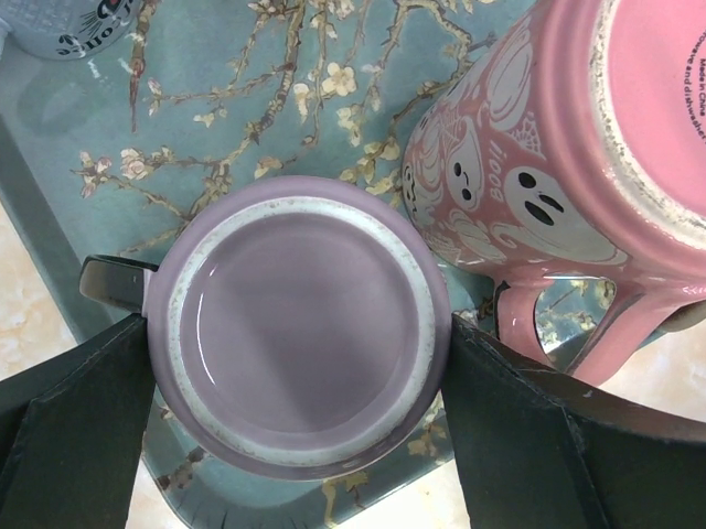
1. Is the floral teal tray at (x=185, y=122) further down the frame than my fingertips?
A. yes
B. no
B
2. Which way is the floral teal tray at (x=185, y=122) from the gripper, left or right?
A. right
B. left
B
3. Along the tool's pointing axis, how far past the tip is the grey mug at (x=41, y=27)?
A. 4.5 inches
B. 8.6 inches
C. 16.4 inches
A
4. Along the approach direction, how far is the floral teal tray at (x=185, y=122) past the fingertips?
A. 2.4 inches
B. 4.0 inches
B
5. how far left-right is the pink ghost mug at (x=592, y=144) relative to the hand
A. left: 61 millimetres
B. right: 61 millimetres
B
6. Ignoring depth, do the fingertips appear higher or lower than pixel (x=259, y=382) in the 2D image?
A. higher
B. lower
A
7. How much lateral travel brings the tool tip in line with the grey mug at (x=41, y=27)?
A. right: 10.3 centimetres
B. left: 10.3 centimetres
B
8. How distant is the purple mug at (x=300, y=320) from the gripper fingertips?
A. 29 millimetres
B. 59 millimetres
A
